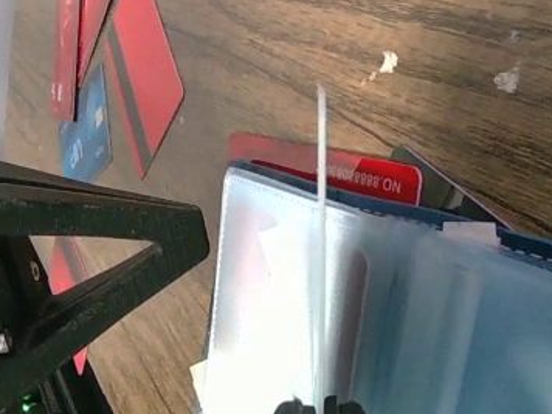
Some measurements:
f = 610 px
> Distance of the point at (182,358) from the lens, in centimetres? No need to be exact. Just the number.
23
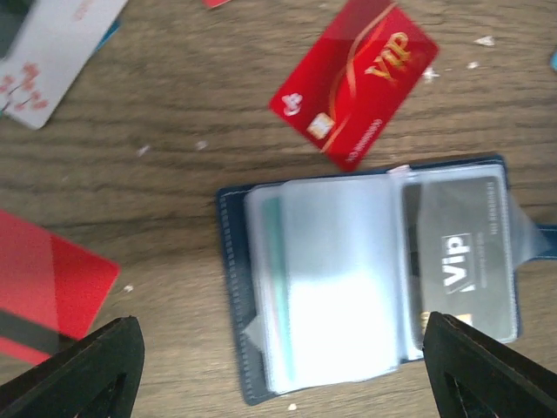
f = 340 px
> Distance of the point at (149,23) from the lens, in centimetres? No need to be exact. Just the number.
15
